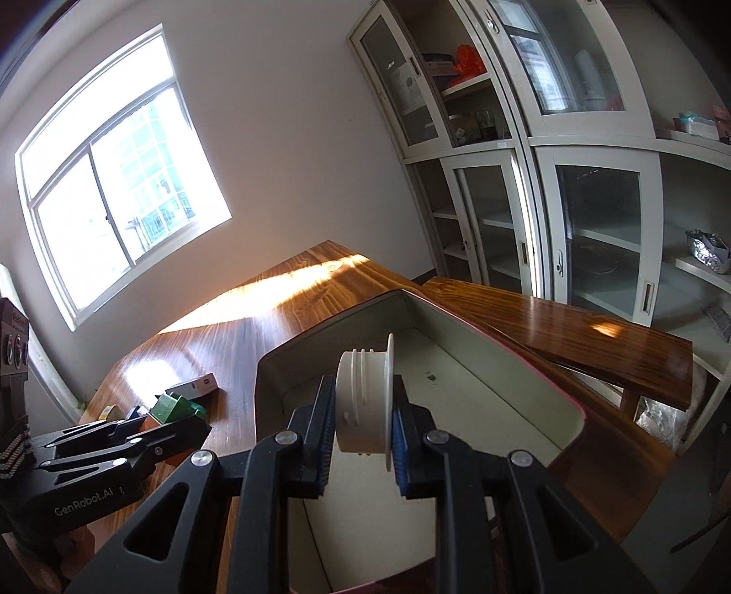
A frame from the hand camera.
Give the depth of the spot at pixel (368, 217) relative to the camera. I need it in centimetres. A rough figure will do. 145cm.
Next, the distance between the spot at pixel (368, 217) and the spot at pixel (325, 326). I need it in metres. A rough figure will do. 1.28m.
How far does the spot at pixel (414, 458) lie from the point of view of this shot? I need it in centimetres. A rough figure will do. 7cm.
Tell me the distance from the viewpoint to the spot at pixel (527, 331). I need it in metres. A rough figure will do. 0.64m.
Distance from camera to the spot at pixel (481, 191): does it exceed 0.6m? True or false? True.
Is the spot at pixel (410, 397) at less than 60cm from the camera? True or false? True.
